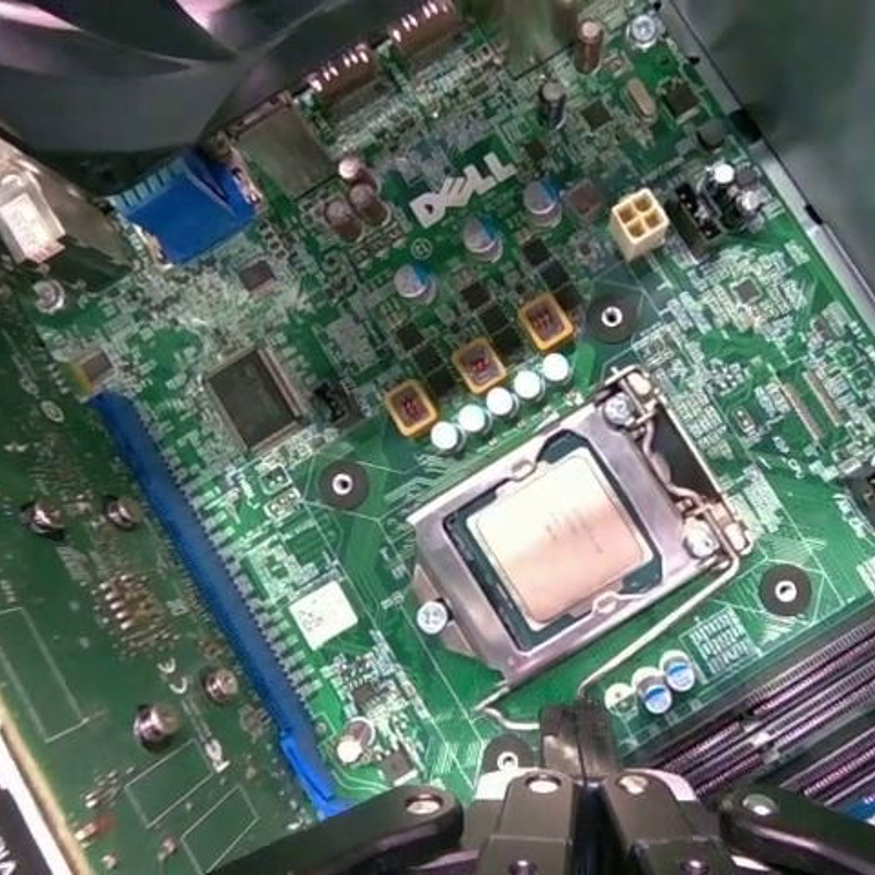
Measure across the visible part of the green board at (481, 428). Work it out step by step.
Real span ≈ 15.6 cm
Endpoints: (243, 586), (795, 221)
Apparent span = √((795 − 243)² + (586 − 221)²) = 662 px
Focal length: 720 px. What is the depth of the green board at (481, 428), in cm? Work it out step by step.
Depth = focal length × real span ÷ apparent span = 720 × 15.6 ÷ 662 = 17.0 cm
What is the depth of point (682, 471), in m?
0.165
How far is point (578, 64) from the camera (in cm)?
17.2
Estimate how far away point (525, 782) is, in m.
0.109
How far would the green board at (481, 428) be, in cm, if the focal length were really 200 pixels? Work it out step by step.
Depth = focal length × real span ÷ apparent span = 200 × 15.6 ÷ 662 = 4.7 cm
